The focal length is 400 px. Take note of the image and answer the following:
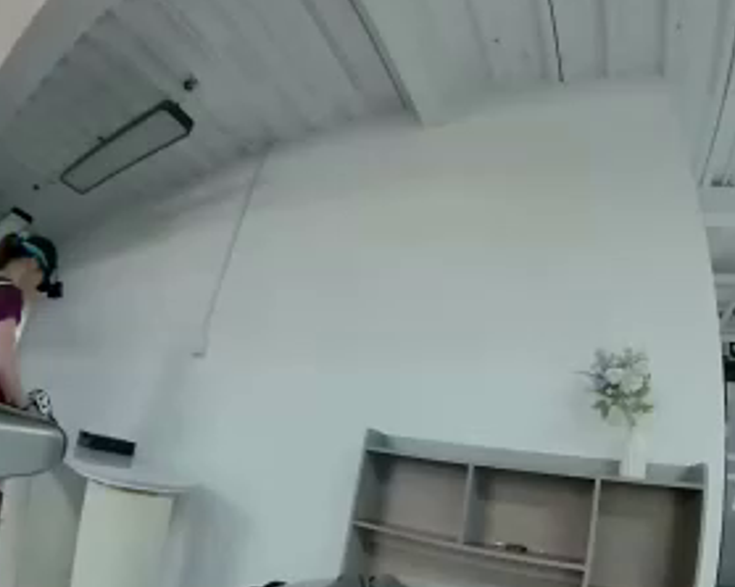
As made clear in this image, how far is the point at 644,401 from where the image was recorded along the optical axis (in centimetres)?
88.1

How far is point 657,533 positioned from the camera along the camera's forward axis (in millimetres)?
791

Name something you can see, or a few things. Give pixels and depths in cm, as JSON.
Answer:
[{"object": "round white counter", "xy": [127, 546], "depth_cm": 104.3}]

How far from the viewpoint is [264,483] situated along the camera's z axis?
1.37 meters

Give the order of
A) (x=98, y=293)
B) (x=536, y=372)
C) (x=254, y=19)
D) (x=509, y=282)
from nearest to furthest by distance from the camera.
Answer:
(x=536, y=372) → (x=509, y=282) → (x=254, y=19) → (x=98, y=293)

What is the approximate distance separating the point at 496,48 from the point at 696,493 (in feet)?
6.11

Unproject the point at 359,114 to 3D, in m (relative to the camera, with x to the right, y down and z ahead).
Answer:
(-0.041, -0.989, 2.168)

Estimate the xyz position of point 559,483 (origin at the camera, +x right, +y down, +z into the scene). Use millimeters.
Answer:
(546, 512, 964)

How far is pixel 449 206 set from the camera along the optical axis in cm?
159.8

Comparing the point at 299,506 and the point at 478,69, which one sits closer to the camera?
the point at 299,506

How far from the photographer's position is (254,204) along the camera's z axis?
7.284 feet

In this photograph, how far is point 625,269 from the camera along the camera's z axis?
118.1 cm

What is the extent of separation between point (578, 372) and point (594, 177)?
2.500 feet

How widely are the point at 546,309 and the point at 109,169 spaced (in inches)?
98.07

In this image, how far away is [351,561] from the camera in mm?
1006

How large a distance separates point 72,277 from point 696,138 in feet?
15.10

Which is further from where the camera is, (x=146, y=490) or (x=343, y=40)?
(x=343, y=40)

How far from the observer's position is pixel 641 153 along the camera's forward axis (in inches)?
53.22
